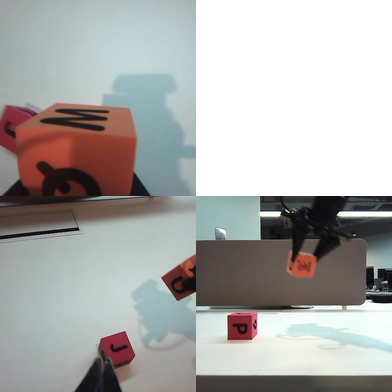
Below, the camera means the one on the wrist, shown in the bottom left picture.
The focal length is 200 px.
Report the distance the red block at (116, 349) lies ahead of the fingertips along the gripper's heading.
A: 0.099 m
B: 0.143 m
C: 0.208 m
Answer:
C
